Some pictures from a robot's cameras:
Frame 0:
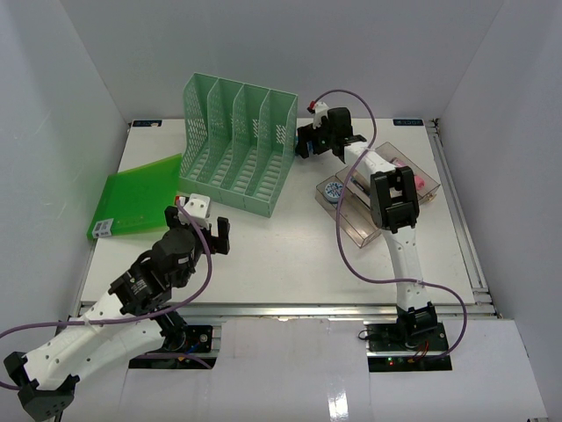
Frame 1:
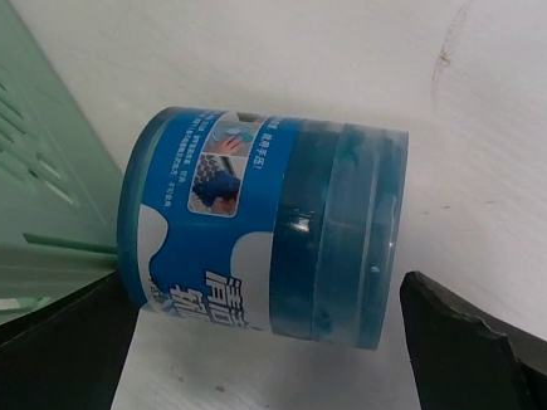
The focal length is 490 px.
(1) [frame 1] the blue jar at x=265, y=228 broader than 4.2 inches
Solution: no
